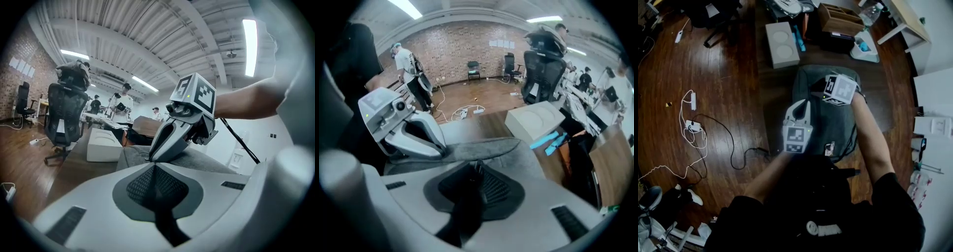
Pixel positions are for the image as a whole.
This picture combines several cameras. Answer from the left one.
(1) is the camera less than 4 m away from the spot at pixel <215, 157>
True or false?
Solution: true
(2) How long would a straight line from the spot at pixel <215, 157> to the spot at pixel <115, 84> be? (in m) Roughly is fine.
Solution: 5.37
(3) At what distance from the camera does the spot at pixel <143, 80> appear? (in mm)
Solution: 3371
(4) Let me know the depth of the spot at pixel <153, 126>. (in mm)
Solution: 513
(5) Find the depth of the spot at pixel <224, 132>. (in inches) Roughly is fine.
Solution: 66
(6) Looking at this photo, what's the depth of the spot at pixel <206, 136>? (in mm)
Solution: 130
